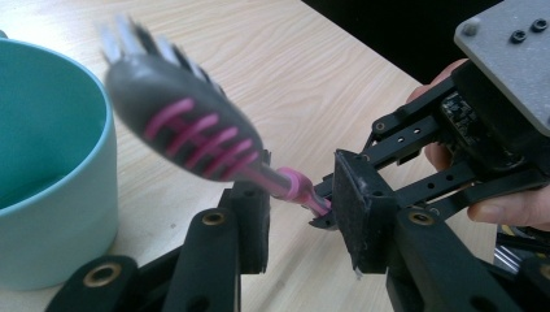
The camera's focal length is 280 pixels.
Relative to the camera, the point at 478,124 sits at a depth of 148 mm.
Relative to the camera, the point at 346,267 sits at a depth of 219 mm.
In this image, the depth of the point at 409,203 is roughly 153 mm.
